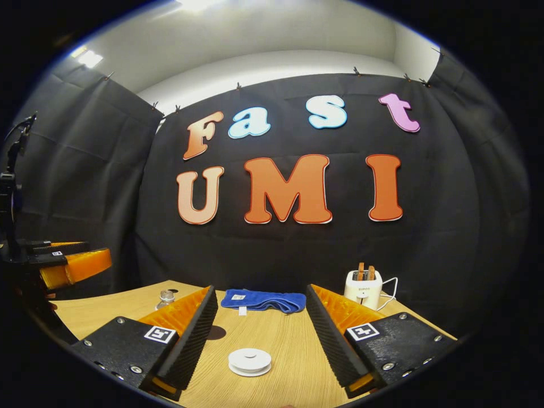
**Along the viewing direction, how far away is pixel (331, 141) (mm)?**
737 millimeters

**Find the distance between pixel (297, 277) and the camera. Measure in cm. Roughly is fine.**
70 centimeters

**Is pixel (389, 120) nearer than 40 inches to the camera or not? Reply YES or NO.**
YES

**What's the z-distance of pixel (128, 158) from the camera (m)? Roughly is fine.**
0.92 meters

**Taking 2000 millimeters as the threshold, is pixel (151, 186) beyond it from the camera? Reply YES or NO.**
NO

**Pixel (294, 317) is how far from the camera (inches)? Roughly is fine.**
20 inches

